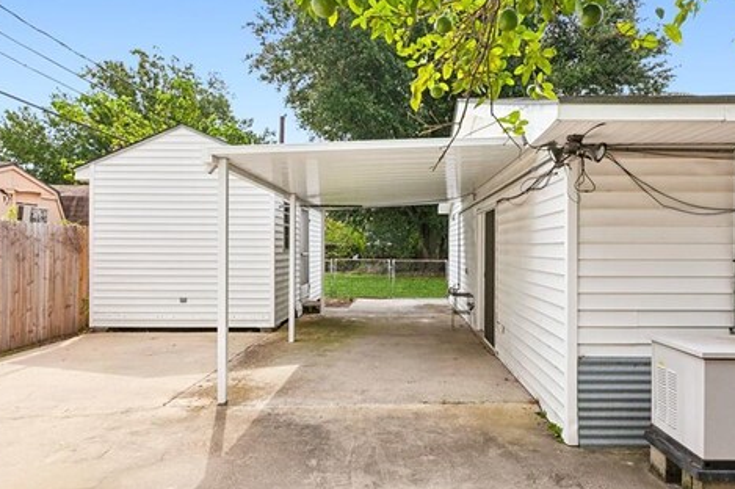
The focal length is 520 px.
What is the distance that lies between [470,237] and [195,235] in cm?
496

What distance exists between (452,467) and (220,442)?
1.75 metres

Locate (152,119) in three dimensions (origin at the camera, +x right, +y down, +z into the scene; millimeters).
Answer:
(-10433, -6083, 26483)

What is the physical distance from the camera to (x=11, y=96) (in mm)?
10740

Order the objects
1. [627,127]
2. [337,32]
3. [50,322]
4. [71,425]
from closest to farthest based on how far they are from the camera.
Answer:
[627,127] < [71,425] < [50,322] < [337,32]

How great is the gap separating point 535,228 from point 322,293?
321 inches

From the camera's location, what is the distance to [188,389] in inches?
219

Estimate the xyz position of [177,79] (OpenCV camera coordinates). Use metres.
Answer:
(-9.28, -8.14, 26.62)

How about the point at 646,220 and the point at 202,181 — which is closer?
the point at 646,220

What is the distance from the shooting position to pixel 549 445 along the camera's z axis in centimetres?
377

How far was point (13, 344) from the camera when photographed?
24.8 feet

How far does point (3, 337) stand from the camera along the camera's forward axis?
7.36 meters

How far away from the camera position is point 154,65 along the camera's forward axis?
1179 inches

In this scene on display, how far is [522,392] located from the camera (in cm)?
516

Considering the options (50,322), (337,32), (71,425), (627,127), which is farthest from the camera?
(337,32)

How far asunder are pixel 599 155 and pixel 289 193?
5523mm

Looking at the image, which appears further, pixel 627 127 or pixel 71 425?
pixel 71 425

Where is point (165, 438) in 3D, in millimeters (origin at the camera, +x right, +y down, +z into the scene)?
(-1542, 1487, 4118)

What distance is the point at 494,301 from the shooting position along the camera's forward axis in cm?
738

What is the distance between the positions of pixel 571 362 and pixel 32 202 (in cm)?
1958

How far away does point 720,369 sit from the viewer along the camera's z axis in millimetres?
2813

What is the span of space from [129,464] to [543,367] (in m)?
3.31

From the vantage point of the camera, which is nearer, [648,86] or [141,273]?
[141,273]
